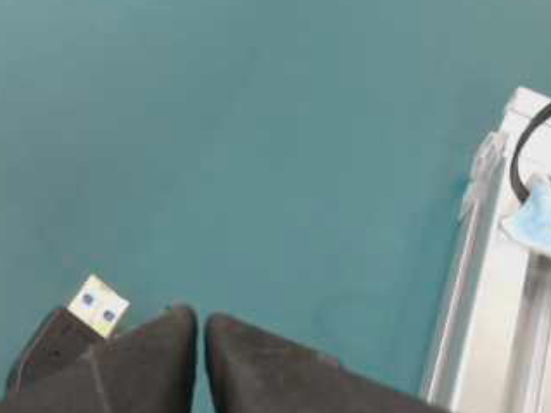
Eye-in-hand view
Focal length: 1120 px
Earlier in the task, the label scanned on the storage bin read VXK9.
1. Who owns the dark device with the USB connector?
The photo can't show who owns it, so I can't tell.
2. Is the surface at <114, 11> or is the plug @ <75, 322> the farther one from the camera?
the surface at <114, 11>
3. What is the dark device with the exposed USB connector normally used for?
A USB device like this is normally plugged into a computer, often to store or transfer data.
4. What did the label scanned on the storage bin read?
The label on the storage bin read VXK9.
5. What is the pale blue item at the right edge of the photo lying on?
The white and silver object
